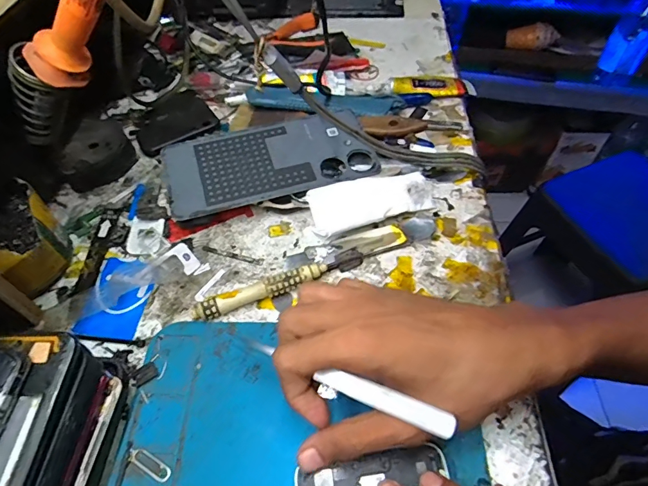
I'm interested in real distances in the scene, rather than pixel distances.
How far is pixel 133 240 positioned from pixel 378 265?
0.605 feet

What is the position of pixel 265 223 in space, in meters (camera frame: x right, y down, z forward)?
(-0.046, -0.015, 0.333)

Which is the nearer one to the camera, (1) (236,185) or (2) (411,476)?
(2) (411,476)

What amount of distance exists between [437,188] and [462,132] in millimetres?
79

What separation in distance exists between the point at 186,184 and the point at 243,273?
3.31 inches

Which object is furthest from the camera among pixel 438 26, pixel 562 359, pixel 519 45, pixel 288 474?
pixel 519 45

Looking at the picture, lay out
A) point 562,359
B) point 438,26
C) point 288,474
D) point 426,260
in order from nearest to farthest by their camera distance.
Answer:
point 562,359
point 288,474
point 426,260
point 438,26

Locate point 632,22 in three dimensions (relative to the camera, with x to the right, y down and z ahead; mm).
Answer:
(723, -516, 999)

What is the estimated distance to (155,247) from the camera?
31.8cm

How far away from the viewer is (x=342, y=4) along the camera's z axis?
54.8 centimetres

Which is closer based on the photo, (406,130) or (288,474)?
(288,474)

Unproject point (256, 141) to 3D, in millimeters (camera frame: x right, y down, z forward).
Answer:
(-56, -83, 351)

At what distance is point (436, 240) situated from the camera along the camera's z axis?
31.7cm

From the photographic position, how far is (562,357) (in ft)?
0.669

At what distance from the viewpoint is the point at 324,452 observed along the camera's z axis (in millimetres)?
213

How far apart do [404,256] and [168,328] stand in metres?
0.170

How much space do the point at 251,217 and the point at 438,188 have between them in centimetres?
15.4

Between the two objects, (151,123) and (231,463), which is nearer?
(231,463)

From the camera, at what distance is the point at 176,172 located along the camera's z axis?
33.2 cm

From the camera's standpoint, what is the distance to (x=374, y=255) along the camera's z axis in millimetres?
310

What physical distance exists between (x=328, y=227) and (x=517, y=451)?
0.182 meters

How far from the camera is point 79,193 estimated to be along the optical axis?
1.174 ft

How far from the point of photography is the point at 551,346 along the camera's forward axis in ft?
0.673
